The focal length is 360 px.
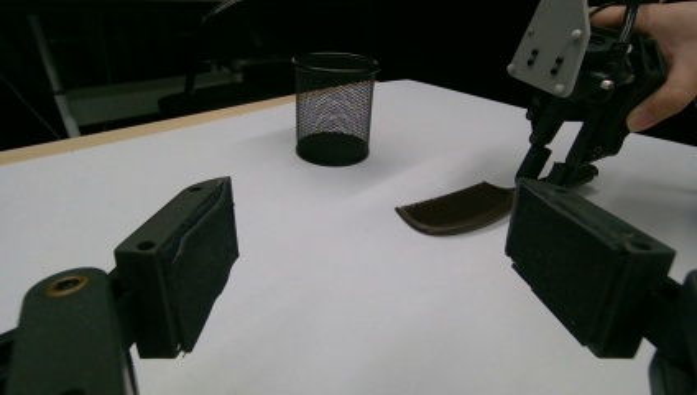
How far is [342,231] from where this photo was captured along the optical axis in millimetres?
282

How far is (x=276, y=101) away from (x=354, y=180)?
0.34 m

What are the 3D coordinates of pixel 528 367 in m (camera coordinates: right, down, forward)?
(0.096, 0.090, 0.188)

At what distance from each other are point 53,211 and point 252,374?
0.23 meters

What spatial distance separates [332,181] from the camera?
0.35 m

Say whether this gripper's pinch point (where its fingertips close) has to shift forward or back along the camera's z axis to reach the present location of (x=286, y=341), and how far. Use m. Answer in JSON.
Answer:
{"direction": "forward", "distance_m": 0.082}

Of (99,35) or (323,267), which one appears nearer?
(323,267)

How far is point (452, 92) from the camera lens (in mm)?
667

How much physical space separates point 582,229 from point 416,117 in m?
0.47

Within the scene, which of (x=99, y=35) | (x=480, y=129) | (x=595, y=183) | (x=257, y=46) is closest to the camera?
(x=595, y=183)

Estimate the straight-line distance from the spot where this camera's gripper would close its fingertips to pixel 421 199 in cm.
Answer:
22.6

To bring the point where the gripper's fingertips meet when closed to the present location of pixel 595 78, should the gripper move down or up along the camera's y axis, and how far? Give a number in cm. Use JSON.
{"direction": "up", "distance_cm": 8.3}

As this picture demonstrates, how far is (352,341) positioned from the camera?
0.643 feet

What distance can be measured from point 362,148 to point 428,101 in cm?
28.5

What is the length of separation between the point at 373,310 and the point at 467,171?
22.5cm

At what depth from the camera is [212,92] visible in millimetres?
1309

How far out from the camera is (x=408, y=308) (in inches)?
8.60

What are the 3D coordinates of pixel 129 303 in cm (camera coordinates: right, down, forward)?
(-4.2, 2.0, 6.7)

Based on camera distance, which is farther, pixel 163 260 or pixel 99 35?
pixel 99 35

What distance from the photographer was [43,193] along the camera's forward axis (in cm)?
30.4

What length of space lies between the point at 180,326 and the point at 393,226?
0.23 metres

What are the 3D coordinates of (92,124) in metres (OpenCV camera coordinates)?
(-1.086, -0.312, 1.506)

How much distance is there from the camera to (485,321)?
21.3cm

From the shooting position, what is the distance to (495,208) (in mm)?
307

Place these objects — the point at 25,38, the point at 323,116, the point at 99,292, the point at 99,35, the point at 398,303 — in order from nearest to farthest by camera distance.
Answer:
the point at 99,292, the point at 398,303, the point at 323,116, the point at 25,38, the point at 99,35

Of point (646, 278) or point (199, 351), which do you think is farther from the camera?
point (199, 351)

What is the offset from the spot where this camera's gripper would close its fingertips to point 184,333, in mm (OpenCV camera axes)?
(-44, 26, -37)
